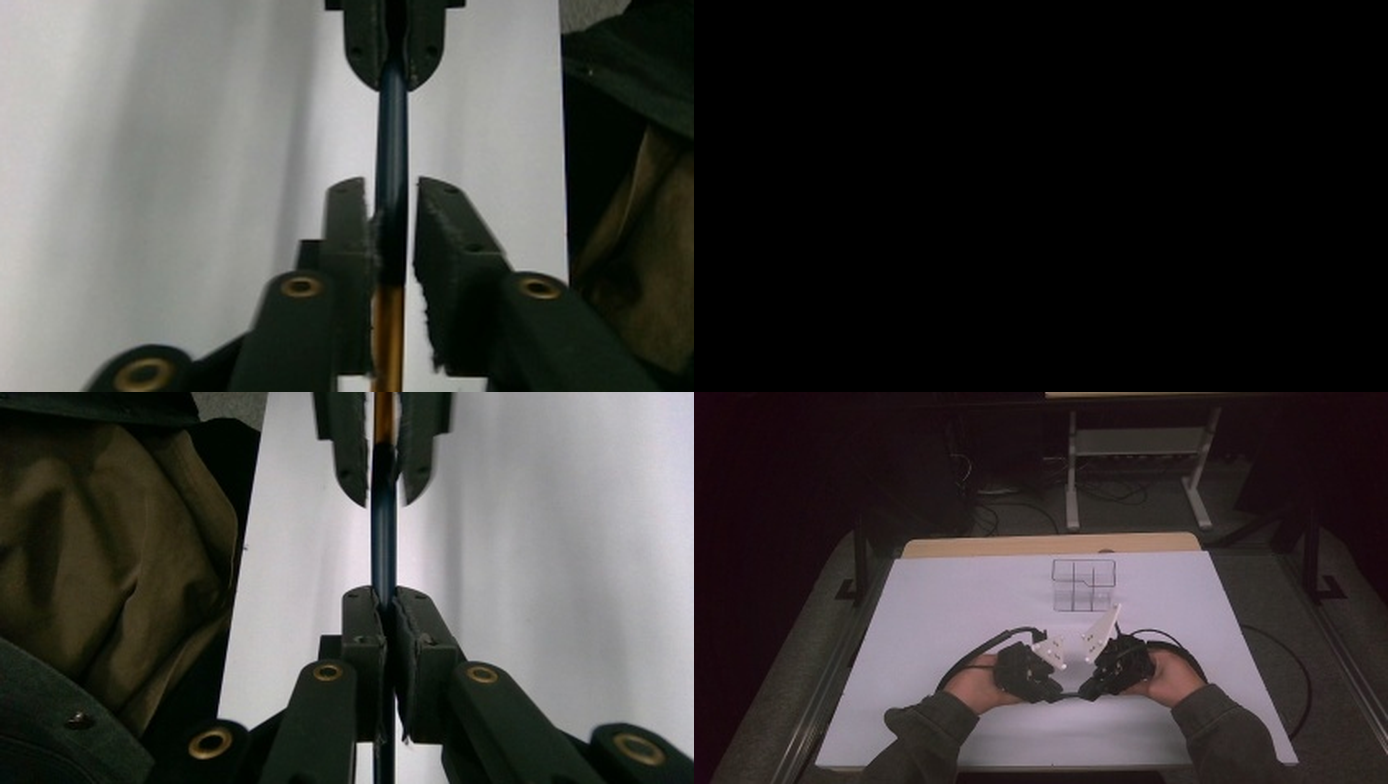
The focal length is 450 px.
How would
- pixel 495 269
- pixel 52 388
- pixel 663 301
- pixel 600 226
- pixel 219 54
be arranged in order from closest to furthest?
1. pixel 495 269
2. pixel 52 388
3. pixel 219 54
4. pixel 663 301
5. pixel 600 226

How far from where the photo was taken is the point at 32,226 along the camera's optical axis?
0.180 meters

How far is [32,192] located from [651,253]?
31.0 cm

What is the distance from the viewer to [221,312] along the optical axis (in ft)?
0.578

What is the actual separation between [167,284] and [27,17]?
13.6 centimetres

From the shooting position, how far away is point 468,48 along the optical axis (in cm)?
20.4

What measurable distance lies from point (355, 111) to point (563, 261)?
0.107 meters

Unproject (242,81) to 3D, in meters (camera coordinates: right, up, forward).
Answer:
(-0.045, 0.050, 0.196)

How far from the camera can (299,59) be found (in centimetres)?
19.9

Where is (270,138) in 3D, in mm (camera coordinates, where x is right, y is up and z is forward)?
(-33, 24, 191)

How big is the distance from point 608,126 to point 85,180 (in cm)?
31.1

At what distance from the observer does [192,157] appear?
188 millimetres

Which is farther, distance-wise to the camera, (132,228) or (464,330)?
(132,228)

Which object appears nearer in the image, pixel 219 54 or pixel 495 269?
pixel 495 269

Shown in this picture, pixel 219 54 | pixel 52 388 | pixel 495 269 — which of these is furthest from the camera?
pixel 219 54

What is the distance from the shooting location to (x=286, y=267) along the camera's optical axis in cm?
18.0

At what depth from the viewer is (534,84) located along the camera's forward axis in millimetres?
202

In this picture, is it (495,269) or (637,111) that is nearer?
(495,269)

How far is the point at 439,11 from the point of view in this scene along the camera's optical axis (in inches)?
3.43

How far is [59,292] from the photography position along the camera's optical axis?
0.175m

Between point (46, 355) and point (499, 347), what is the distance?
173mm

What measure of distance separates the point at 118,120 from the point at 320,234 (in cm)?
9.9

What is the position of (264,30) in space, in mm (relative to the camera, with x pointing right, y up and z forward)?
(-37, 75, 201)
